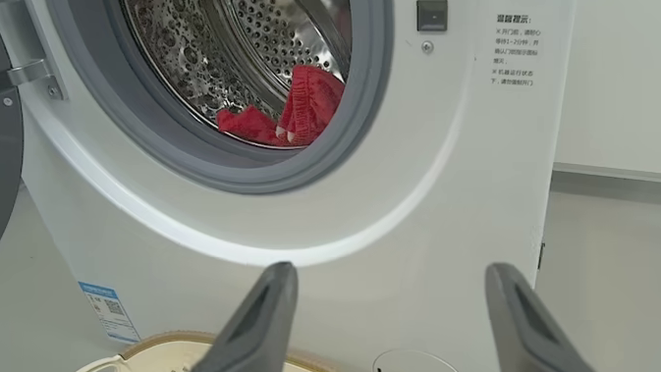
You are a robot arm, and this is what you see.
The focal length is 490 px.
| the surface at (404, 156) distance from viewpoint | 40.9 cm. |
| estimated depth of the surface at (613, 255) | 80.6 cm. |
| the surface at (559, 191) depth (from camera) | 102.7 cm. |
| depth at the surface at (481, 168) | 36.9 cm. |
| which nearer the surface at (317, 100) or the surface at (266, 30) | The surface at (317, 100). |
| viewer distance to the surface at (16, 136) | 50.0 cm. |
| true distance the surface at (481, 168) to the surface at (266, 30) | 54.6 cm. |
